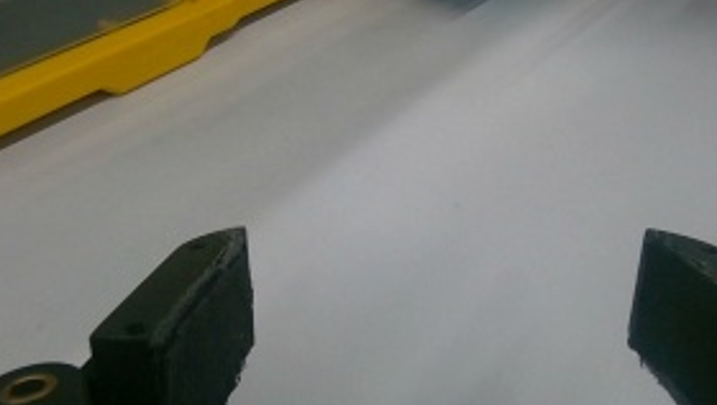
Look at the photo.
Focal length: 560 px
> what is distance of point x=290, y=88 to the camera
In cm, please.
approximately 29.8 cm
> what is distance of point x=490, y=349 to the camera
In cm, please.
approximately 19.5 cm
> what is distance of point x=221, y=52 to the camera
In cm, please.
approximately 32.0 cm
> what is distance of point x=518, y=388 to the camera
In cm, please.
approximately 18.4 cm
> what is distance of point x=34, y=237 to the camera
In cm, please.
approximately 23.0 cm
